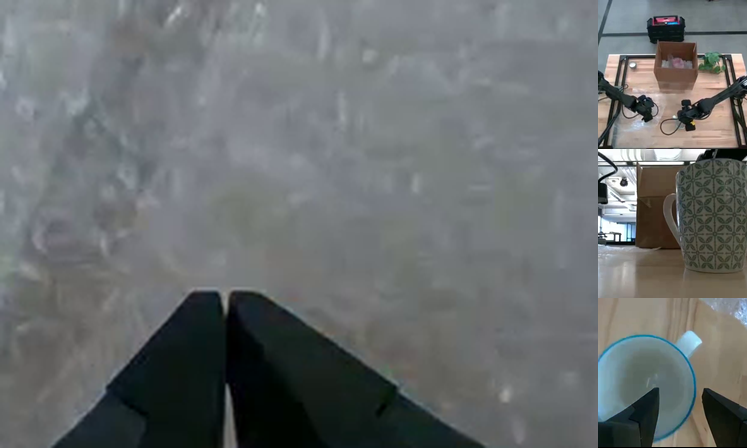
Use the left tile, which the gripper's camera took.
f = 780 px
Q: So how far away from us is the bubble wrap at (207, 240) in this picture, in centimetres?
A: 12.6
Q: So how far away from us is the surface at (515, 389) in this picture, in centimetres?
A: 13.7
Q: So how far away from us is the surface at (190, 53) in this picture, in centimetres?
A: 12.6
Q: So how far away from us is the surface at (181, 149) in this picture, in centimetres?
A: 12.6
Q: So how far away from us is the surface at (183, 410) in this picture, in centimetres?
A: 7.0
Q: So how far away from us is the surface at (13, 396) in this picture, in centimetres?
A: 11.9
